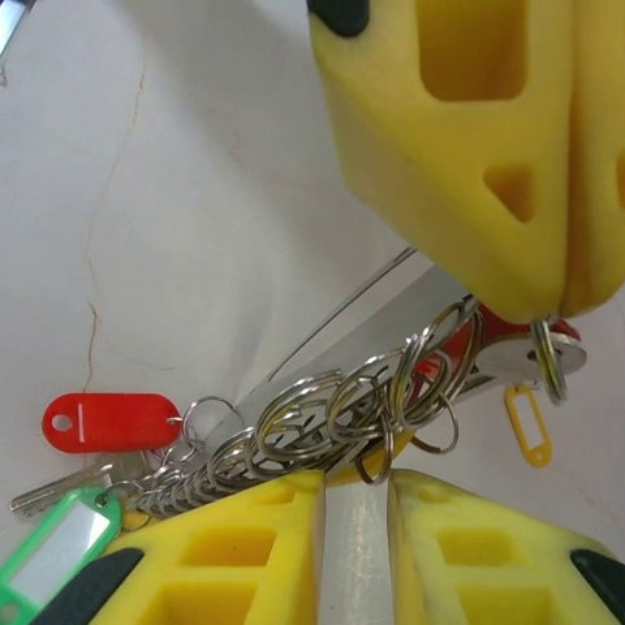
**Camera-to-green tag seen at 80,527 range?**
About 17.5 cm

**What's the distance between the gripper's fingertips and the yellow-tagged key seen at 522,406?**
About 22.6 cm

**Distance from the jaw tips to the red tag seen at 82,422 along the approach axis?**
About 6.9 cm

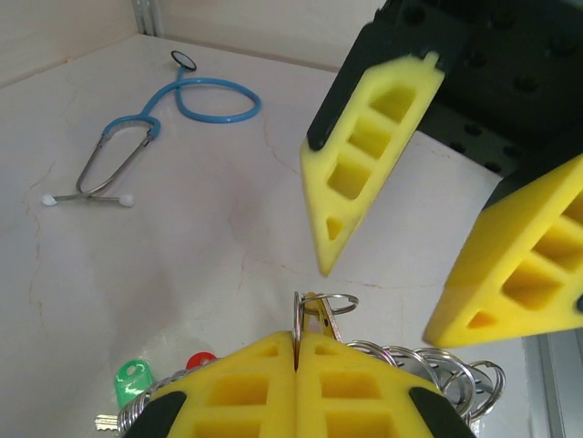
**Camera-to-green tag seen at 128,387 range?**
About 21.5 cm

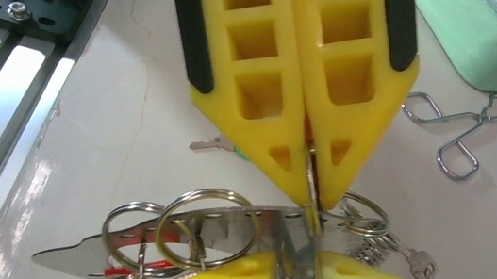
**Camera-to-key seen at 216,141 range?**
About 28.3 cm

